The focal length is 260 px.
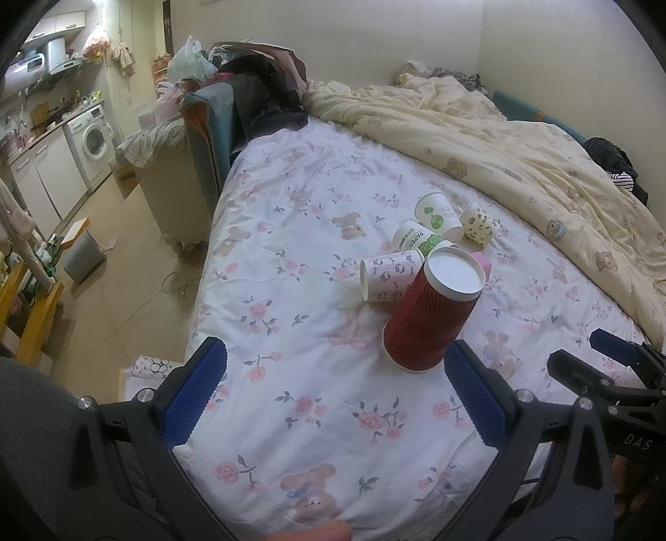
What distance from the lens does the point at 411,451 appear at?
194mm

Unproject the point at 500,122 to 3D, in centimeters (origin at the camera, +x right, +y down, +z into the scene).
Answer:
(68.5, -59.5, 76.9)

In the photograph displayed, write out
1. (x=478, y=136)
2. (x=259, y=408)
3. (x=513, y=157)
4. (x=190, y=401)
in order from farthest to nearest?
(x=478, y=136), (x=513, y=157), (x=259, y=408), (x=190, y=401)

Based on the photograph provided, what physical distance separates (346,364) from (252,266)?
0.601 feet

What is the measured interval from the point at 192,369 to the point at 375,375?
22.0 cm

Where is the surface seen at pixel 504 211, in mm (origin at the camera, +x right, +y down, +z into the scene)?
(387, -127, 481)

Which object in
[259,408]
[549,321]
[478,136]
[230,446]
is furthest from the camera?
[478,136]

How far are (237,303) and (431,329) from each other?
22.4cm

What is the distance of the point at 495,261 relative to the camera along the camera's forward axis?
1.301 feet

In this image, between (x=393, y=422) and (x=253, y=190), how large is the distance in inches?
17.82

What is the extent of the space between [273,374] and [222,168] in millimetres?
478

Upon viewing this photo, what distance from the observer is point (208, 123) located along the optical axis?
0.424 metres

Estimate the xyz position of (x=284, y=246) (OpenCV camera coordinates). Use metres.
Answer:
(-0.075, -0.032, 0.382)

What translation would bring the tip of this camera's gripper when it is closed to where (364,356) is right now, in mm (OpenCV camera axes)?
(33, 66, 144)

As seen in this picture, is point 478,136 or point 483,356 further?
point 478,136

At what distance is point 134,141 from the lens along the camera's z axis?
0.557 metres

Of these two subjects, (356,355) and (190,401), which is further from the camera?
(356,355)

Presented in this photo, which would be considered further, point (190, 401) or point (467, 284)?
point (467, 284)

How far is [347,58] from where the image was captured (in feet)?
3.771

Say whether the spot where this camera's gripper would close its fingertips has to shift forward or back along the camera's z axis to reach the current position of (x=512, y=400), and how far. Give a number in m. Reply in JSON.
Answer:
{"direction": "back", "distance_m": 0.071}

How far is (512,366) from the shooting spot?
0.255m

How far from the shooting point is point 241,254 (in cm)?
35.1

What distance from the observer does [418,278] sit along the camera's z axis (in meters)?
0.224

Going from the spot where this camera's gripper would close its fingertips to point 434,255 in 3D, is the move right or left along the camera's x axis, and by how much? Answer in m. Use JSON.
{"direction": "right", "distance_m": 0.090}

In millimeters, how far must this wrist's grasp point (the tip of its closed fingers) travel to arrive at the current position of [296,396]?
143

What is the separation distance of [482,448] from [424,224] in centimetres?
35.5

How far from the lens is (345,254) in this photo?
0.387 metres
